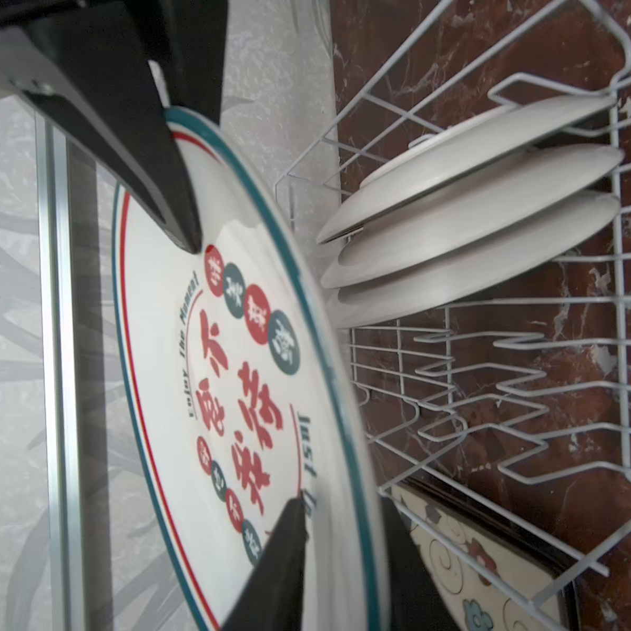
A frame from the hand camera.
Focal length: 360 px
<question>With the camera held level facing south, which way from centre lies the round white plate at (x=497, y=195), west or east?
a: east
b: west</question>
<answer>b</answer>
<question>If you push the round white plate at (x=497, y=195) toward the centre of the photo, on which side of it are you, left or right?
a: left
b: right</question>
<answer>b</answer>
